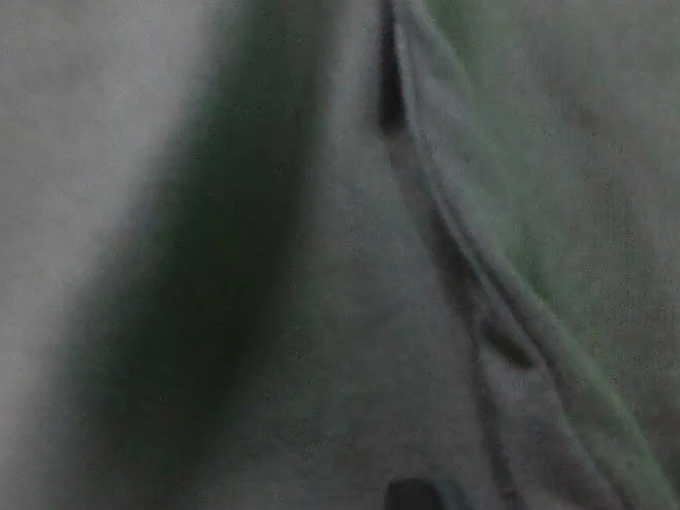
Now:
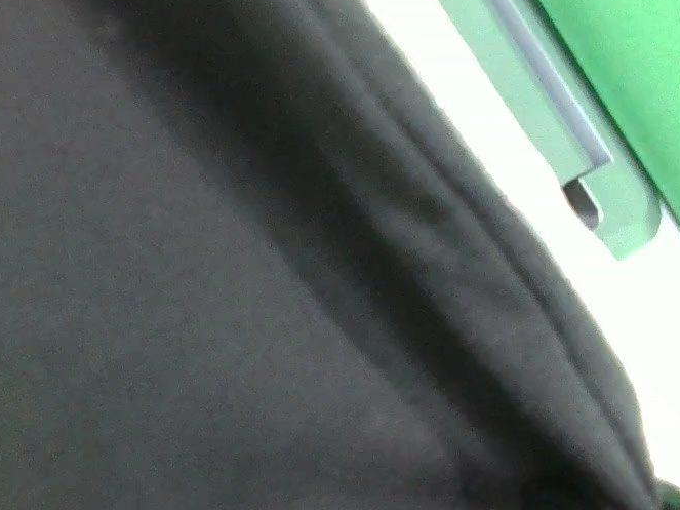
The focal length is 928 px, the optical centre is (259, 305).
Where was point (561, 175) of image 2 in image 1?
out of view
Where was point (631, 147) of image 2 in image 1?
out of view
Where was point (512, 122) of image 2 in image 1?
out of view
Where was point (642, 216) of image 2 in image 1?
out of view
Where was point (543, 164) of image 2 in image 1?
out of view
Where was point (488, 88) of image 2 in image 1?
out of view
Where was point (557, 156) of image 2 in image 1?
out of view
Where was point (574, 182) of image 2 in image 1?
out of view
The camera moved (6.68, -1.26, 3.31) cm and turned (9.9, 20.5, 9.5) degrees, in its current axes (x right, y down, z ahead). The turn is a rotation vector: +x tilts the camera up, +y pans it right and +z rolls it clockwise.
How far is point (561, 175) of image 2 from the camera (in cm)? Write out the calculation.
Same point in image 1: out of view, so can't triangulate
Depth ≈ 20.4 cm
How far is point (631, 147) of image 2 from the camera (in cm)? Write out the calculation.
Same point in image 1: out of view, so can't triangulate
Depth ≈ 21.4 cm
